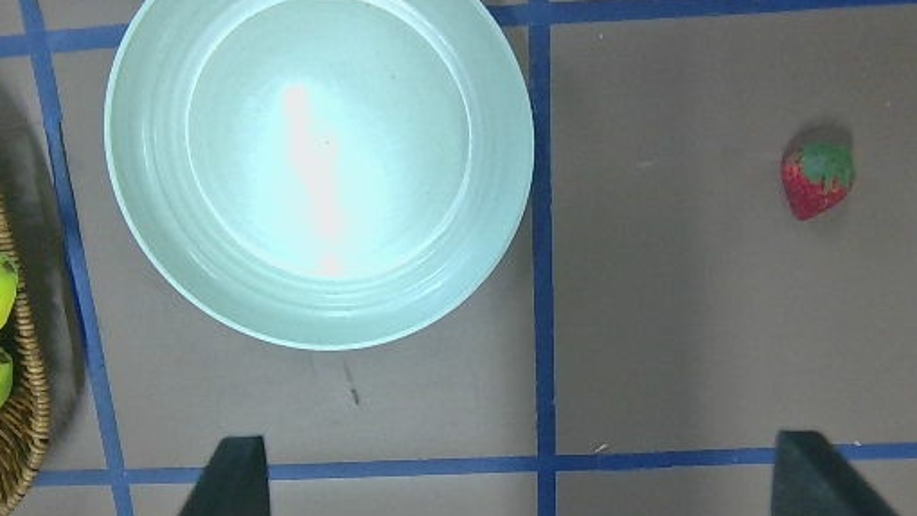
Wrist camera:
Is a small cleared corner of the counter enough for the strawberry at pixel (x=817, y=171) if it's enough for the plate at pixel (x=319, y=115)?

yes

If both were equally far from the lens, would the strawberry at pixel (x=817, y=171) block less of the view behind it than the plate at pixel (x=319, y=115)?

yes

Sliding the plate at pixel (x=319, y=115) straight sideways out of the frame, which way is the longer trip, right or left?

right

